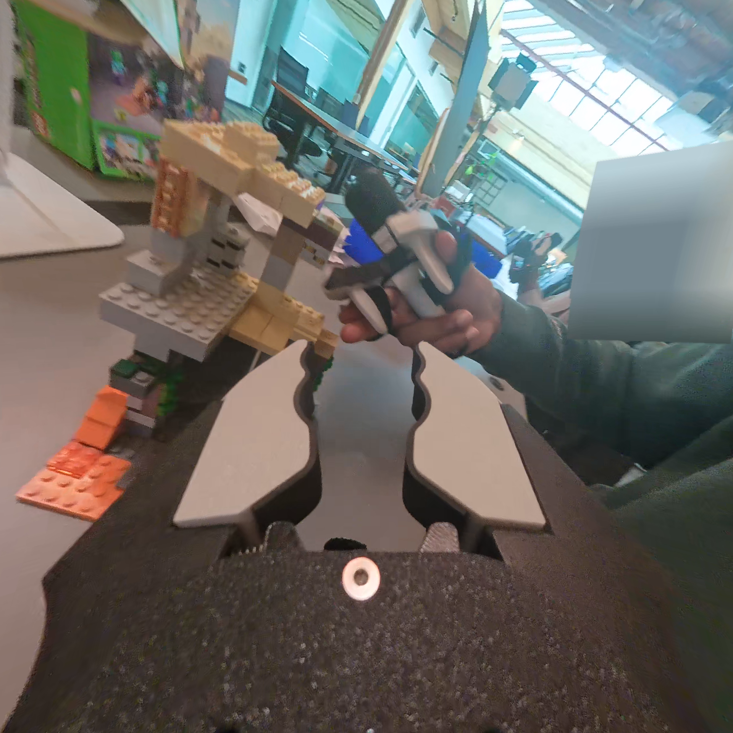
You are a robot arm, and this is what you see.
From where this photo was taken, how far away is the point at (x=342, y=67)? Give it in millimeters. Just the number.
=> 4796
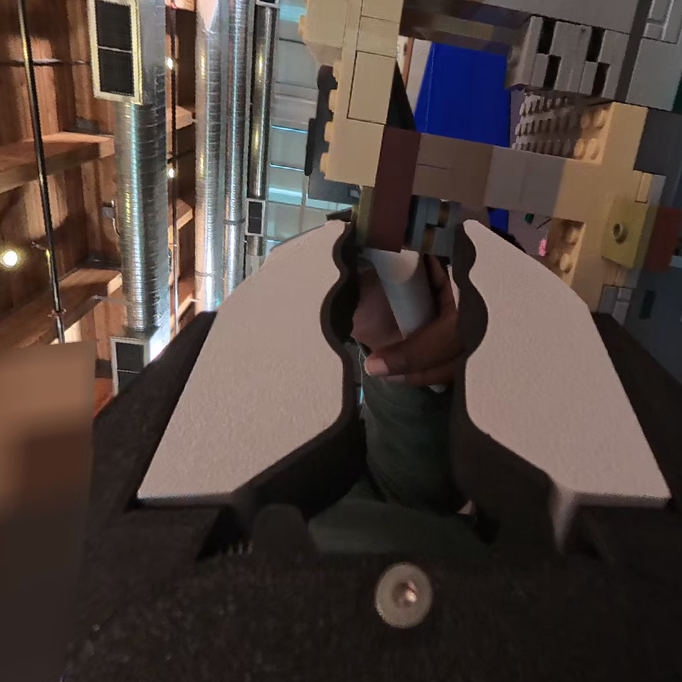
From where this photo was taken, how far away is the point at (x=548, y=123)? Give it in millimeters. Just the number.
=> 142
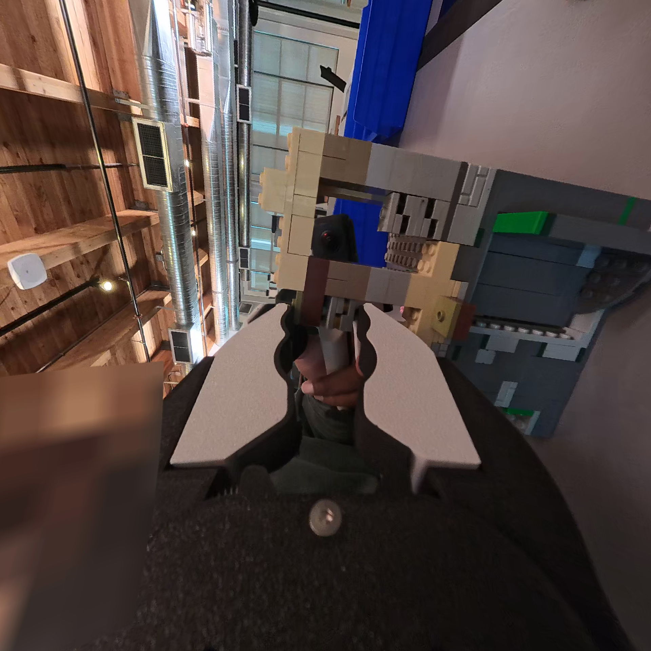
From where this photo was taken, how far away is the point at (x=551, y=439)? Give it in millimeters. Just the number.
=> 160
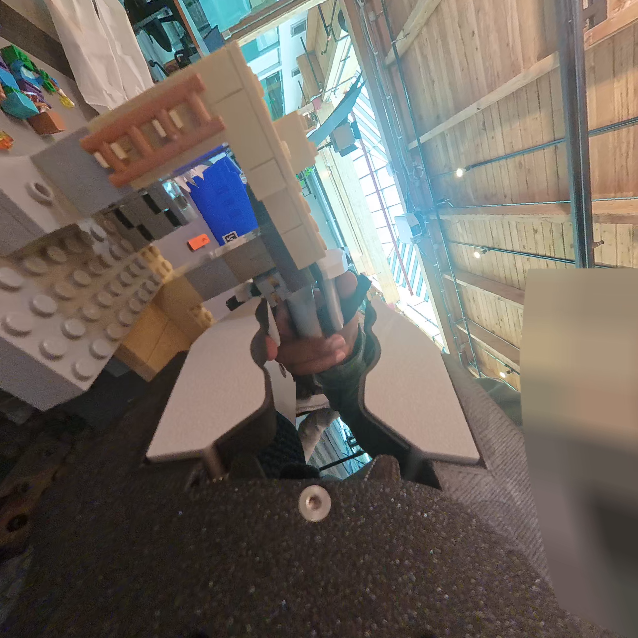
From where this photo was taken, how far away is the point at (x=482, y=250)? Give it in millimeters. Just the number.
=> 4245
